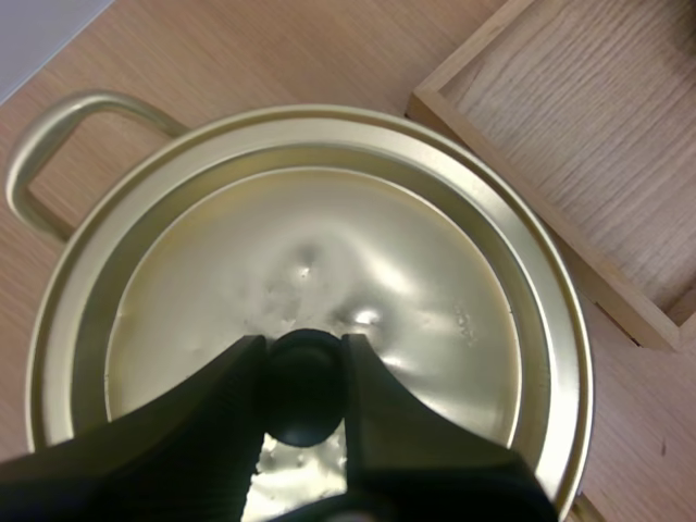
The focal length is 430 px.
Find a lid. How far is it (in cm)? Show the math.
Position in the image: (177, 249)
Edges: (61, 260), (582, 327)
Span in the image = sqrt((582 - 61)^2 + (327 - 260)^2) = 525 px
True span ≈ 16.3 cm
Distance = focal length * true span / span in the image = 430 * 16.3 / 525 = 13.4 cm
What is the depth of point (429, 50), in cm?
21.3
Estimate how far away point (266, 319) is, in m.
0.148
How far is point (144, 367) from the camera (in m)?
0.141
